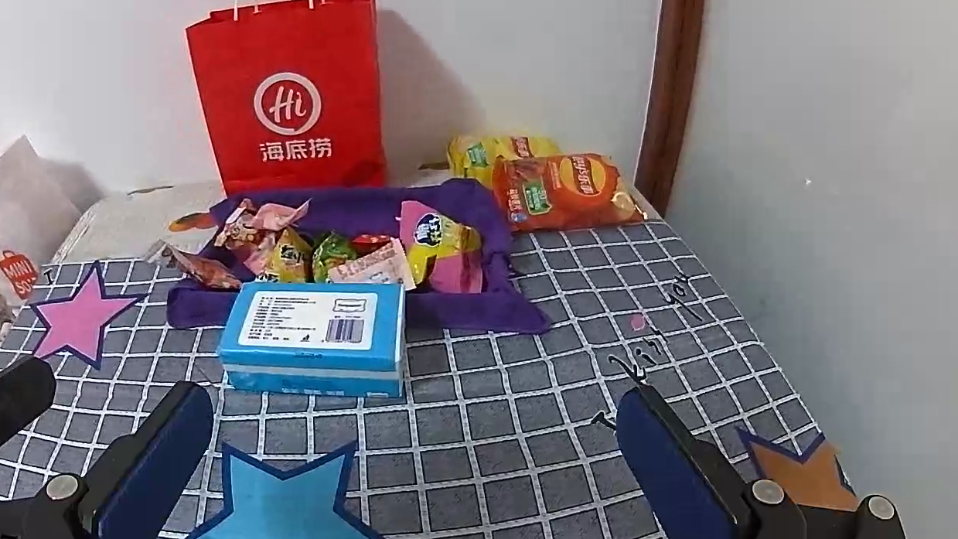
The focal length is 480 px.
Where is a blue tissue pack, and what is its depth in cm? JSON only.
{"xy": [291, 336], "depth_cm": 37.4}
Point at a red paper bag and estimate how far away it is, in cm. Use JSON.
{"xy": [288, 78], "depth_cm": 52.4}
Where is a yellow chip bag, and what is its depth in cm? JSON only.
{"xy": [472, 155], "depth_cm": 63.8}
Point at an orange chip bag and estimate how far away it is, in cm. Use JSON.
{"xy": [571, 189], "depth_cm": 56.9}
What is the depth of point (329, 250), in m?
0.477
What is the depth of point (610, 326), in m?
0.440
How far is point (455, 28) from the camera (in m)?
0.626
